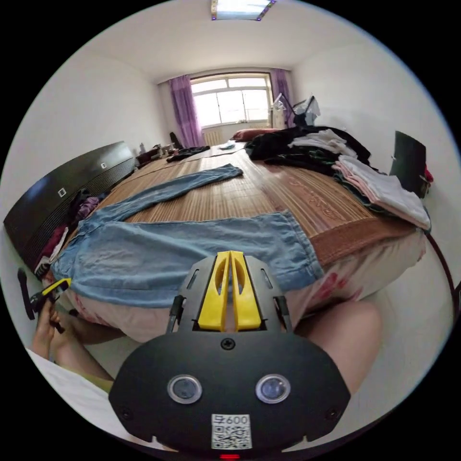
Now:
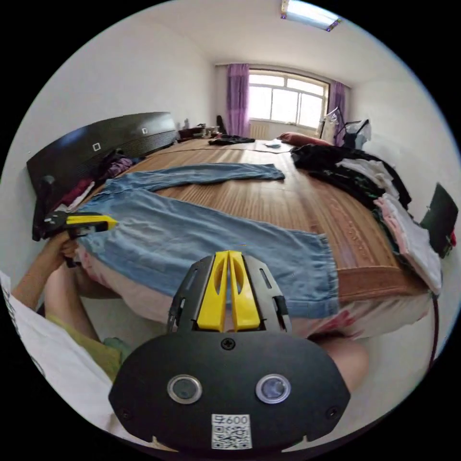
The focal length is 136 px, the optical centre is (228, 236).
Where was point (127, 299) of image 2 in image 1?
[124, 329]
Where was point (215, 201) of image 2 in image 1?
[182, 212]
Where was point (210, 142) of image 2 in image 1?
[168, 160]
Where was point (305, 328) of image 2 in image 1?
[297, 303]
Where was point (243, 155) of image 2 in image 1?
[201, 164]
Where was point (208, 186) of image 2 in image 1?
[173, 200]
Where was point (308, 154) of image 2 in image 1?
[259, 144]
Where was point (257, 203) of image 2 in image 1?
[220, 203]
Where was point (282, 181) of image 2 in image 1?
[241, 177]
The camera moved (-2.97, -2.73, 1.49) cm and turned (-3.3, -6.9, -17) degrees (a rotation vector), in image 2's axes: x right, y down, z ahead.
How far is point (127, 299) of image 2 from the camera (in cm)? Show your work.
In image 1: (124, 329)
Lens distortion: too large to triangulate
Estimated depth ≈ 29.8 cm
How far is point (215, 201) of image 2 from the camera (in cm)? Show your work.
In image 1: (182, 212)
Lens distortion: small
With the camera's turn undone = (182, 212) rotated by (3.3, 6.9, 17) degrees = (209, 195)
Parallax in x = 209 - 215 = -6 px, too small to triangulate
Estimated depth ≈ 47.3 cm
